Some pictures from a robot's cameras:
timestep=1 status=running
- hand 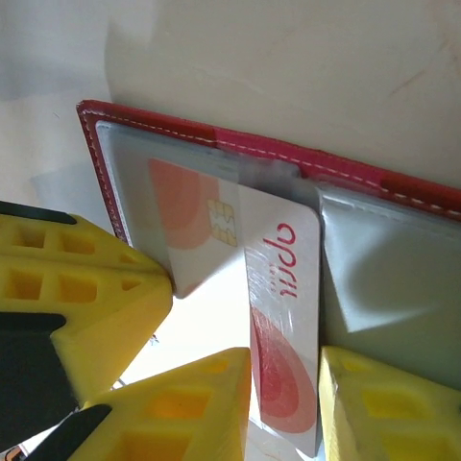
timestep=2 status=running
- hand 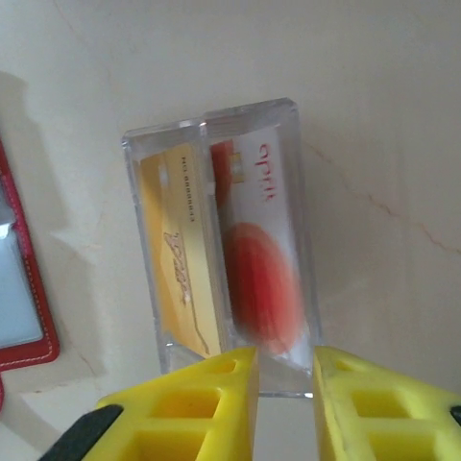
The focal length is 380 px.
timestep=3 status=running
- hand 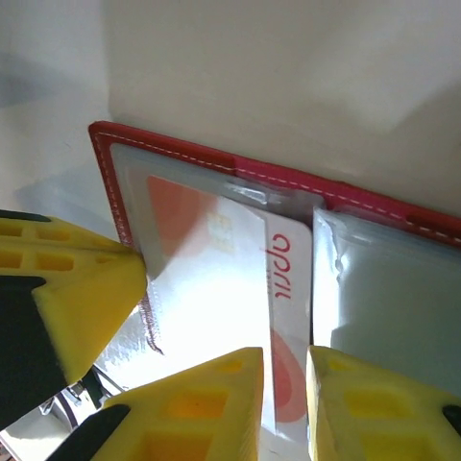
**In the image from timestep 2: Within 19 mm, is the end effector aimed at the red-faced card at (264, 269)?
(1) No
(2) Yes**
2

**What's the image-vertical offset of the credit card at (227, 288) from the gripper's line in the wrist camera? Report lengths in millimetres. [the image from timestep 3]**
5 mm up.

